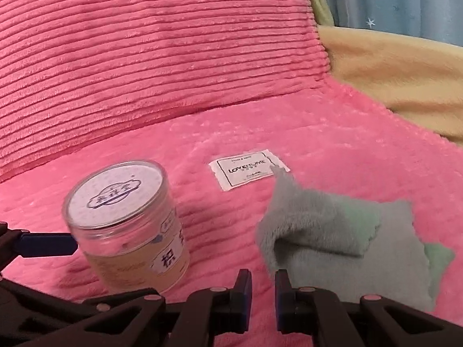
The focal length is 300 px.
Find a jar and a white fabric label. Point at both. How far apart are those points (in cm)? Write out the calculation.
Jar: at (128, 223), depth ≈ 17.1 cm
White fabric label: at (249, 169), depth ≈ 35.9 cm
Gap across the image ≈ 8.4 cm
Depth gap = 35.9 - 17.1 = 18.8 cm
Total distance = sqrt(gap across the image^2 + depth gap^2) = sqrt(8.4^2 + 18.8^2) = 20.6 cm
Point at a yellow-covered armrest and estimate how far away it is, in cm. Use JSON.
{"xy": [453, 94], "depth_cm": 38.1}
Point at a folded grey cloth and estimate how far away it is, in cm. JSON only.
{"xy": [347, 245], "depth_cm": 21.3}
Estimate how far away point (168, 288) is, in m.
0.217
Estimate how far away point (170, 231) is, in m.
0.203
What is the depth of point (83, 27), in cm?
38.3
